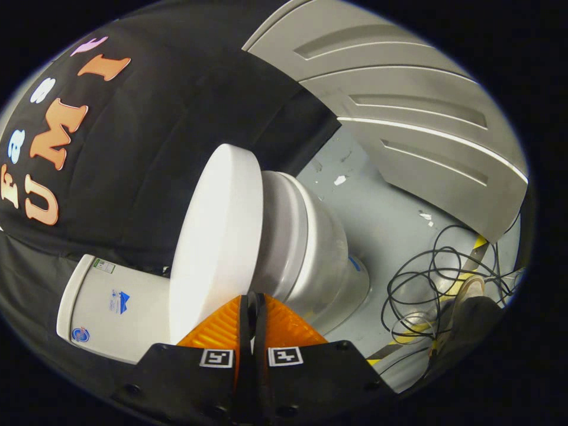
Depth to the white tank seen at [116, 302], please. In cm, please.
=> ~31.5cm
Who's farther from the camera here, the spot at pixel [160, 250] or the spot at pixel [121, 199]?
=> the spot at pixel [160, 250]
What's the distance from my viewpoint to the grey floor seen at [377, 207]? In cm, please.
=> ~66.7cm
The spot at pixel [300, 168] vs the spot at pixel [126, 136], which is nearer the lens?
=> the spot at pixel [126, 136]
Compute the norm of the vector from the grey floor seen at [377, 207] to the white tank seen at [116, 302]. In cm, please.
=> ~90.9cm
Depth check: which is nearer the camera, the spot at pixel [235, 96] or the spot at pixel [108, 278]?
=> the spot at pixel [108, 278]
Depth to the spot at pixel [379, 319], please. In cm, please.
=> ~45.3cm
